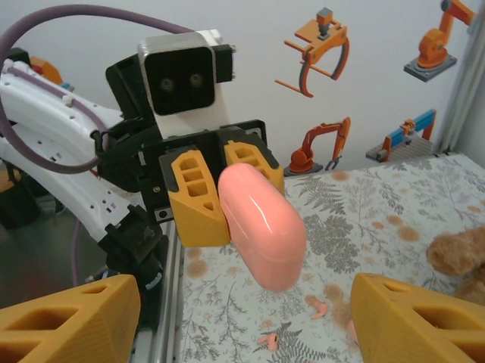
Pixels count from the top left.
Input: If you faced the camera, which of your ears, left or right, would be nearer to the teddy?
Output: left
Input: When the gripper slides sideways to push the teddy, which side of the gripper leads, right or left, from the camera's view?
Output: right
